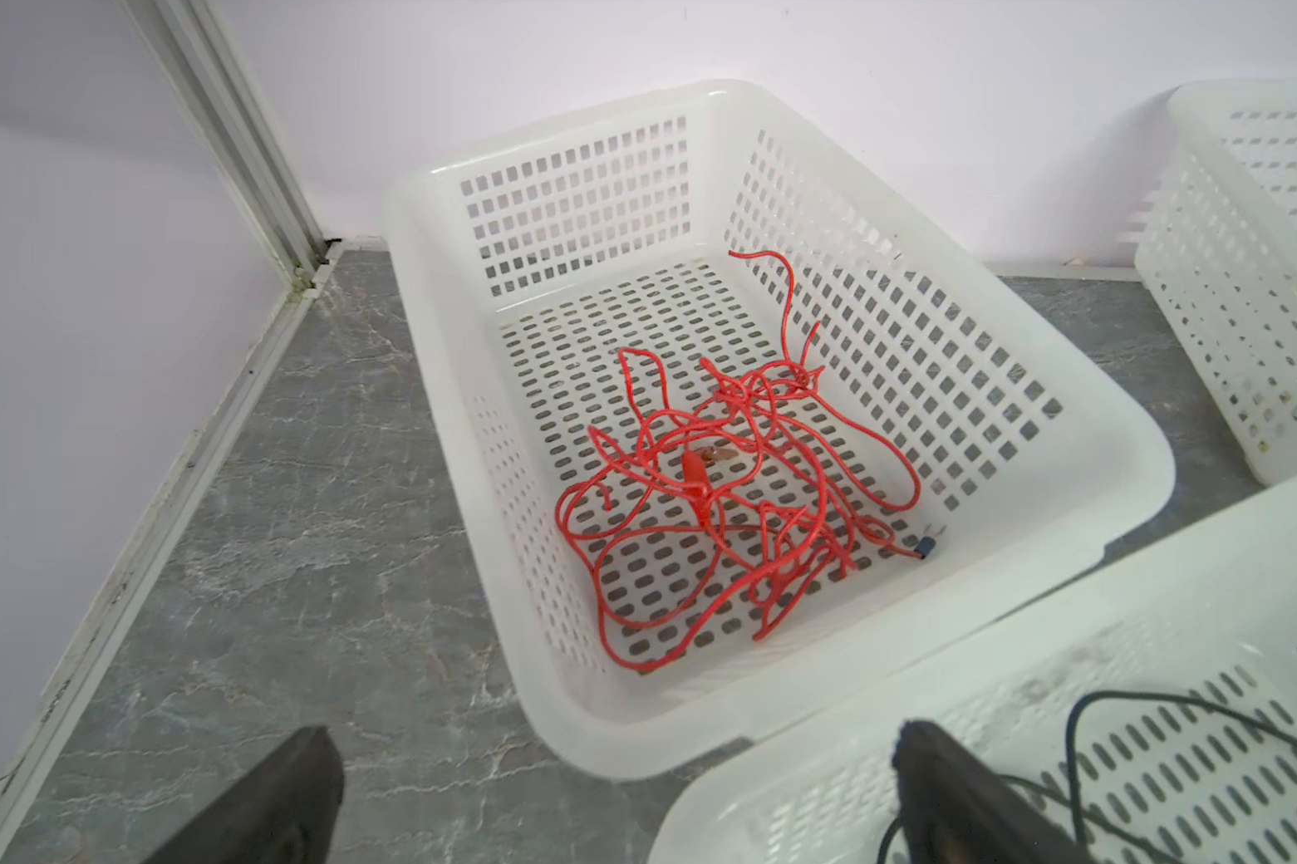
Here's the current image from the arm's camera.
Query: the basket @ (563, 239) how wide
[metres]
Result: 0.265 metres
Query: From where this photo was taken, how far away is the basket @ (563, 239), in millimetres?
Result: 408 millimetres
